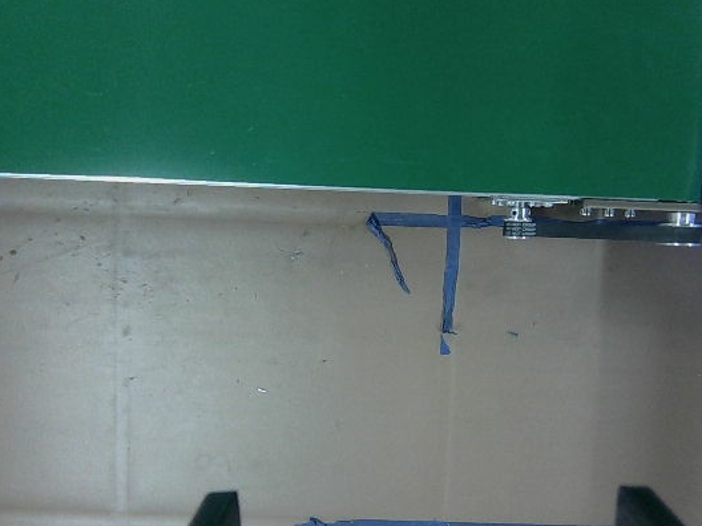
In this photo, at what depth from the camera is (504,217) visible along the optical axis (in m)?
0.46

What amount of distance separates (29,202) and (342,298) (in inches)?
9.57

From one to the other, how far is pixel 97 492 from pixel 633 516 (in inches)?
17.92

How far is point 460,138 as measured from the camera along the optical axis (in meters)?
0.39

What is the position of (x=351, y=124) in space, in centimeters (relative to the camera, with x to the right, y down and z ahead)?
(0.1, -8.7, 39.1)

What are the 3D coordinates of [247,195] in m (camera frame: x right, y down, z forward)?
(-0.077, -0.050, 0.467)

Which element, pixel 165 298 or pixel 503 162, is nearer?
pixel 503 162

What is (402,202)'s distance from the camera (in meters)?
0.46

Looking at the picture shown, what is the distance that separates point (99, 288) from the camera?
1.557ft

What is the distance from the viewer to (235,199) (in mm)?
467

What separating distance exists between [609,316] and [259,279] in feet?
0.88

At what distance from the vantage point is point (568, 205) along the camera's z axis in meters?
0.40

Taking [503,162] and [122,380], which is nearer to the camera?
[503,162]

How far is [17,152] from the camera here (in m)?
0.40

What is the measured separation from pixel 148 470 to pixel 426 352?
23.4 centimetres

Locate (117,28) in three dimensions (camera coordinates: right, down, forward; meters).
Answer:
(-0.144, -0.145, 0.394)

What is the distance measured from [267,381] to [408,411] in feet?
0.36

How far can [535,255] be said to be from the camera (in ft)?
1.52

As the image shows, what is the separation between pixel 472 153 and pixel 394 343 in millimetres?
160

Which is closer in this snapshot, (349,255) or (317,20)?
(317,20)

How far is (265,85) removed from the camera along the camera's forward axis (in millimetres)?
392
